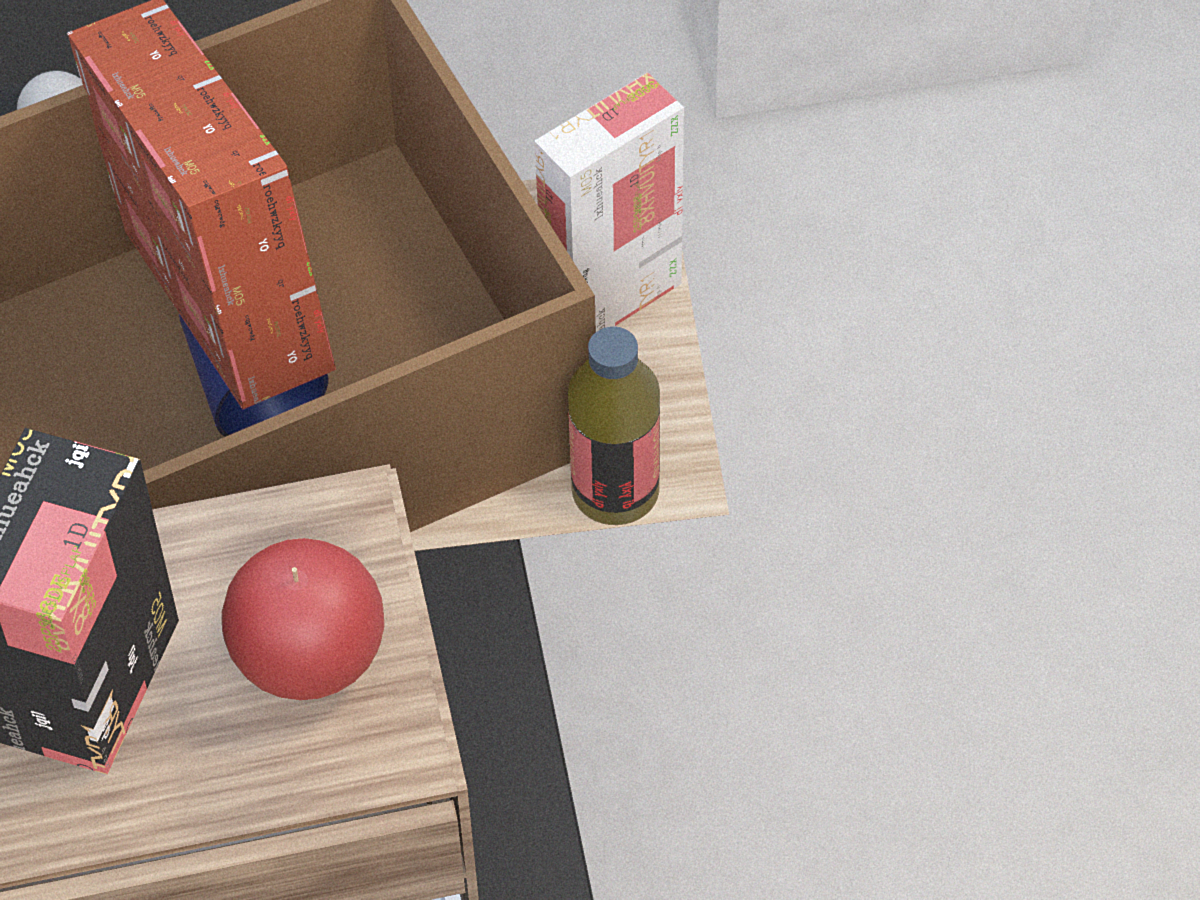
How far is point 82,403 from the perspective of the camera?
6.898ft

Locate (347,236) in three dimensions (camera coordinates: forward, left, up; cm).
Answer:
(217.6, 17.2, 14.5)

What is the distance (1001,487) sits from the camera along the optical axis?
3075mm

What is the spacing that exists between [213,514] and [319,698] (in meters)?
0.14

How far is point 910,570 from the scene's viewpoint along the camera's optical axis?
3024 millimetres

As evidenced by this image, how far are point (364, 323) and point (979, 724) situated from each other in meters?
1.00

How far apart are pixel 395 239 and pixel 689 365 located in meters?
0.22

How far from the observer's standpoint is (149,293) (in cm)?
215.2

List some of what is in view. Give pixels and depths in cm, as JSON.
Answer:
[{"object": "bottle", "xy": [614, 431], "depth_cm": 195.9}]

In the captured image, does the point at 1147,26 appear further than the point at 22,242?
Yes

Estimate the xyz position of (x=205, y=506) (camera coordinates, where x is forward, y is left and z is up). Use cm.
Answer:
(171.9, 21.2, -3.0)

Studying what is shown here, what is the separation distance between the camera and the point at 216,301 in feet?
6.29

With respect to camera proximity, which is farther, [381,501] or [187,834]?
[381,501]

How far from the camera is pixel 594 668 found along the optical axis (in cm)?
297.0

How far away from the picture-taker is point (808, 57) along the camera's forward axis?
10.744 feet

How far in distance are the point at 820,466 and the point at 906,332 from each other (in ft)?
0.60

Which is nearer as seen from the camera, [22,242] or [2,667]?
[2,667]

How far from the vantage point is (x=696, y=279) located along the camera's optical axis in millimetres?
3218
